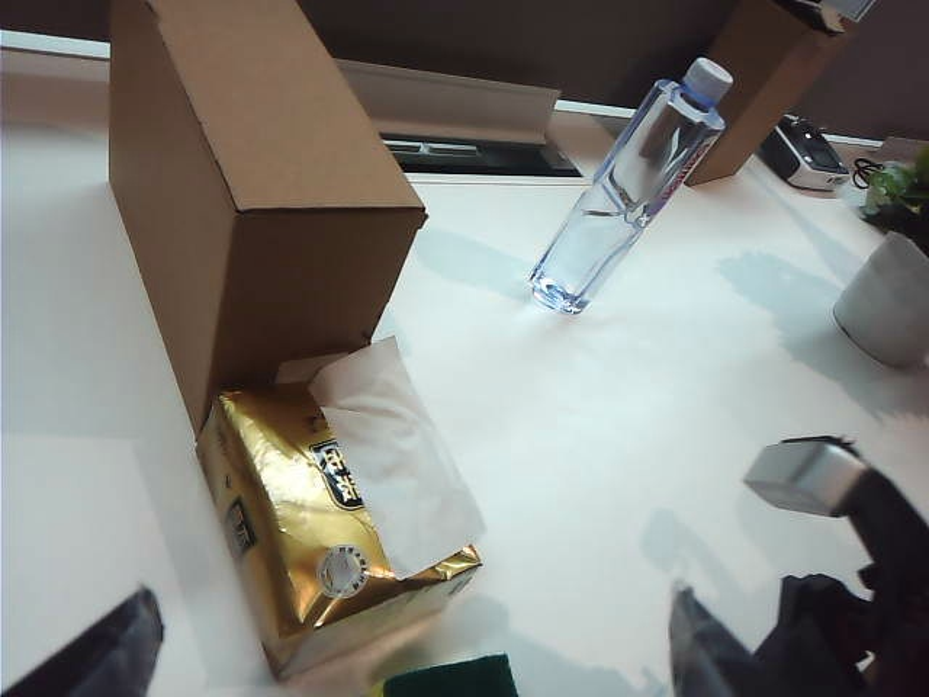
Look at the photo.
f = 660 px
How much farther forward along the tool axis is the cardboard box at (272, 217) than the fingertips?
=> 20.2 cm
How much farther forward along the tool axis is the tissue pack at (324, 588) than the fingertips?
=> 14.2 cm
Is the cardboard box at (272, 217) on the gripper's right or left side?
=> left
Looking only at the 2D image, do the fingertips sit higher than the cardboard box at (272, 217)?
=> no
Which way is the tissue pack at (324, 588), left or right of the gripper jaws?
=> left
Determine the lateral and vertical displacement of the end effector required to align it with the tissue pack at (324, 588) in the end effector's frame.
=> left: 6.1 cm, down: 15.8 cm
